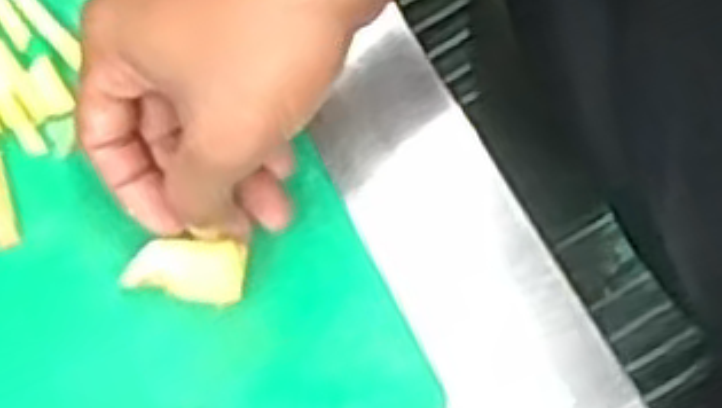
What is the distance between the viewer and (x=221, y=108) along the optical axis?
39.9cm

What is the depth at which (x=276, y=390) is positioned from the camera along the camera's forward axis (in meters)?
0.453

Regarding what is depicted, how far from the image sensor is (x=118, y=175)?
44.9 cm

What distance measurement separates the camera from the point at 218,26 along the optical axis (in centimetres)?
39.9

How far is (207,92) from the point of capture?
39.9 cm

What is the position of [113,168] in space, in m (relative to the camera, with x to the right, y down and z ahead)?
(-0.076, -0.011, 0.449)

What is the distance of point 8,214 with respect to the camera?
1.548 ft

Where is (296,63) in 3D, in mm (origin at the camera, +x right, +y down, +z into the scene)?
(-17, -38, 398)

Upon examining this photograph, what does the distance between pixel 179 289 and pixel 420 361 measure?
79 mm

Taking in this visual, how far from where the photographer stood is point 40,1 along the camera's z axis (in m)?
0.490

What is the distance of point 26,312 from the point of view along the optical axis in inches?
18.31

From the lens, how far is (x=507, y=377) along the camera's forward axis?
809 millimetres

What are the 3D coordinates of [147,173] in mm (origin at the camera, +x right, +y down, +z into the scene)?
(-65, -9, 449)

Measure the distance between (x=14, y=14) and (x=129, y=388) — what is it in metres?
0.130
